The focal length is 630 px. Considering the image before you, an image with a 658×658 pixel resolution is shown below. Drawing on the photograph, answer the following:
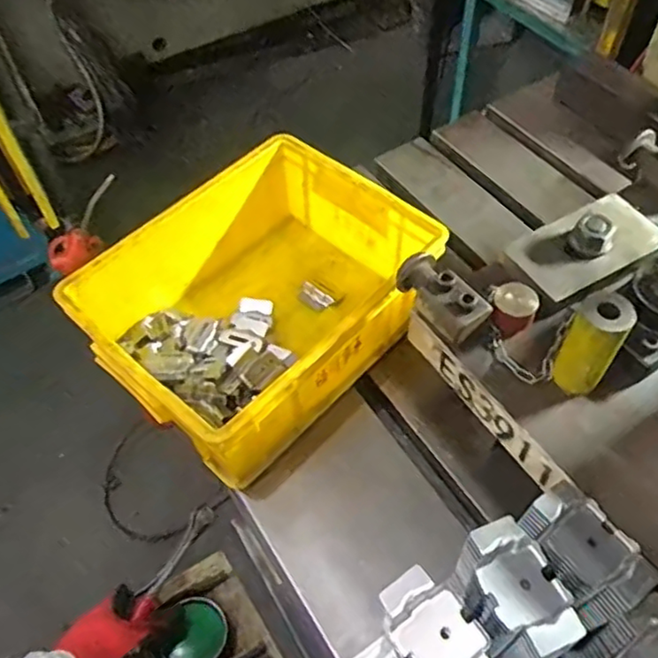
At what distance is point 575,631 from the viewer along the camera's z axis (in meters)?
0.425

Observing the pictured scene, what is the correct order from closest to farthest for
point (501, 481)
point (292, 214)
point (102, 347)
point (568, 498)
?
1. point (568, 498)
2. point (102, 347)
3. point (501, 481)
4. point (292, 214)

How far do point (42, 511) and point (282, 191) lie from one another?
1411mm

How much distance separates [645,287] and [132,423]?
158.2 cm

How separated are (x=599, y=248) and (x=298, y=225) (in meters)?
0.414

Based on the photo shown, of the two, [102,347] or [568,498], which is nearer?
[568,498]

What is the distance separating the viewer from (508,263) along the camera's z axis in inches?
24.91

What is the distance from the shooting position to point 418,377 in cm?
71.1

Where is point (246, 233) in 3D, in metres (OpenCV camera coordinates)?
(-0.107, -0.123, 0.813)

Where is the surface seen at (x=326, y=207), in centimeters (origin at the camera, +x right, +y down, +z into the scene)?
(-0.3, -15.7, 81.3)

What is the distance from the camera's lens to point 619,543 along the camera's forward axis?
47.1cm

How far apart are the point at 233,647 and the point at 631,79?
2.970ft

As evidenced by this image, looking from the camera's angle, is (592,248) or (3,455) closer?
(592,248)

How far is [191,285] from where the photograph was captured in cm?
79.3

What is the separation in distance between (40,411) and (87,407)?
0.543ft

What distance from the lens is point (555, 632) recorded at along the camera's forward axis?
0.424 m

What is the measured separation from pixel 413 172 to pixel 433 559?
1.771 ft

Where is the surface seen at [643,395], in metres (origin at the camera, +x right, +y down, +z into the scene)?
(0.275, 0.058, 0.551)

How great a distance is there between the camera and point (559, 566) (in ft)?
1.528

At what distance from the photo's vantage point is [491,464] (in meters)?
0.677

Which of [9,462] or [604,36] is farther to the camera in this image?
[9,462]

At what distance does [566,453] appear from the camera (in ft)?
1.691

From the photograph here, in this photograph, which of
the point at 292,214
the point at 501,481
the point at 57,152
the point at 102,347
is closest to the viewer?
the point at 102,347
